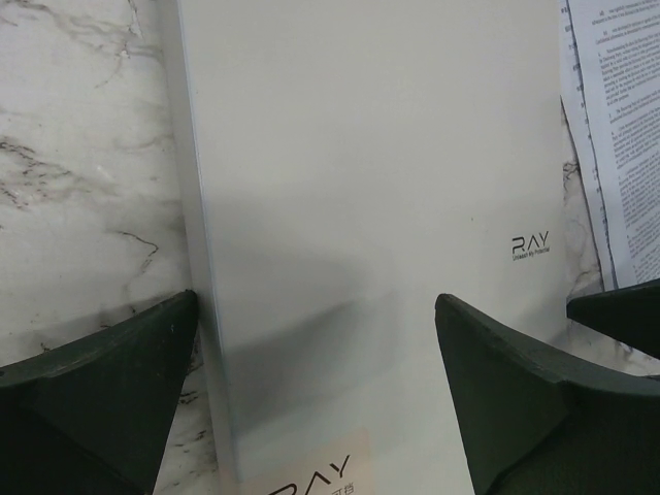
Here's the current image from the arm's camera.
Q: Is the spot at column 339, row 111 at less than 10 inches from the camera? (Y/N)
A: Y
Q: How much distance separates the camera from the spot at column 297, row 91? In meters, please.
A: It's 0.152 meters away.
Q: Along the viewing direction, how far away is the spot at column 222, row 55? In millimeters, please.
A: Around 136 millimeters.
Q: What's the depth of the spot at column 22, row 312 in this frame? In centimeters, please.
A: Estimated at 12.7 centimeters.
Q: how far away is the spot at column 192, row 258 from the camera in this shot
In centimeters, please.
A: It's 14.9 centimeters away.
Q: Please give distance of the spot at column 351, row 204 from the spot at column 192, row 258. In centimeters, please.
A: Roughly 6.6 centimeters.
